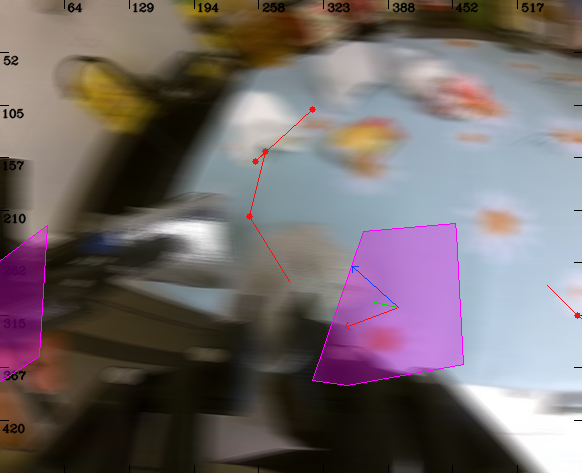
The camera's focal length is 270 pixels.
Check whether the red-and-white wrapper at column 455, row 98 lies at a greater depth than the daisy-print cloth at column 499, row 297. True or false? true
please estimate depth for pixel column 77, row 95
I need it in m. 0.382 m
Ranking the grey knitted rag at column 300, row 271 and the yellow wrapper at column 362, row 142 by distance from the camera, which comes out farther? the yellow wrapper
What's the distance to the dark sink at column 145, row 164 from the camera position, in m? 0.680 m
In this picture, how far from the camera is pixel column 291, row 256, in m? 0.133 m
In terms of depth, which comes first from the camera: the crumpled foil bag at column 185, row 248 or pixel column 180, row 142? the crumpled foil bag at column 185, row 248
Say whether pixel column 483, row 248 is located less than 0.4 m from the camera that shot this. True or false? true
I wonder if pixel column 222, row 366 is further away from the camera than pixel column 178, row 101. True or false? false
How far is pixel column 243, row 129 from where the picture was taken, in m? 0.294 m
